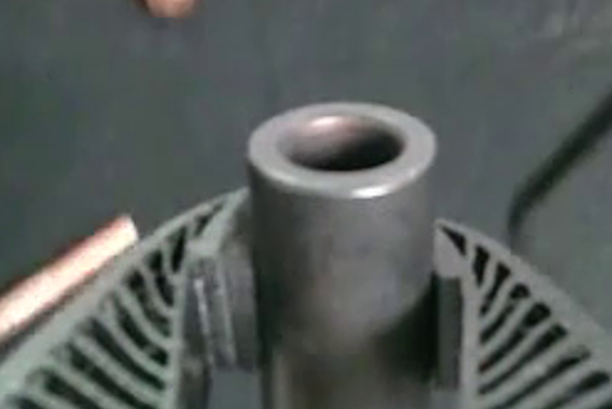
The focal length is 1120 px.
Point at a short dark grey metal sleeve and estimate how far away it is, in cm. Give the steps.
Pixel: (318, 211)
Endpoints: (256, 292), (429, 292)
Size in pixels = 429 − 256 = 173 px
True size ≈ 1.9 cm
Distance from the camera = focal length × true size / size in pixels = 1120 × 1.9 / 173 = 12.3 cm
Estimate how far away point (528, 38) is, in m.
0.35
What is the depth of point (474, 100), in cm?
34.8
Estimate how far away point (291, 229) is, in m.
0.12
